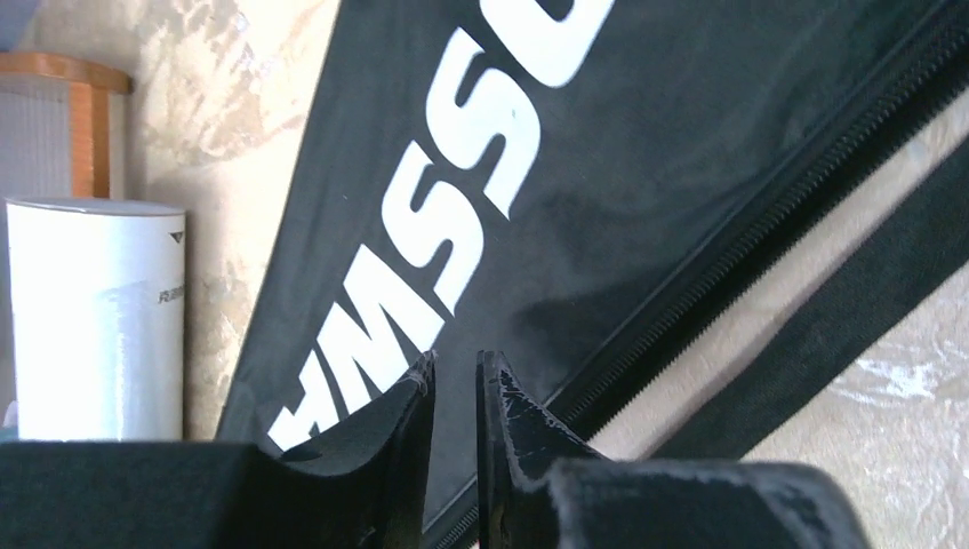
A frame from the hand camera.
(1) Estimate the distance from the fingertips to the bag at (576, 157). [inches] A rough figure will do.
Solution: 3 in, roughly.
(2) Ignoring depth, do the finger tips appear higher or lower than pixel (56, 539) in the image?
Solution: The finger tips are higher in the image.
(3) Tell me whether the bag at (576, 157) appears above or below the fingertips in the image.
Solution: In the image, the bag at (576, 157) is above the fingertips.
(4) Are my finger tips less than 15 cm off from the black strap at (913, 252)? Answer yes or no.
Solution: Yes
